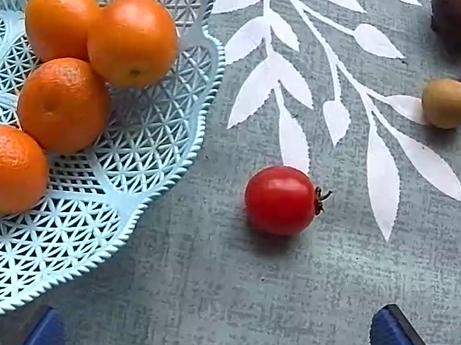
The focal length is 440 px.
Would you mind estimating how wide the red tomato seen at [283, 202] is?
3 cm
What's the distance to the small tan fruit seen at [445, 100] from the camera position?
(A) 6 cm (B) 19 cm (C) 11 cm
(B)
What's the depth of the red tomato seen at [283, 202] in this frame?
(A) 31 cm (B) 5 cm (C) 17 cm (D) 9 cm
(C)
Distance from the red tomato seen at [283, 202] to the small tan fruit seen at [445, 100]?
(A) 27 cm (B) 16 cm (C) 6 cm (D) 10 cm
(D)
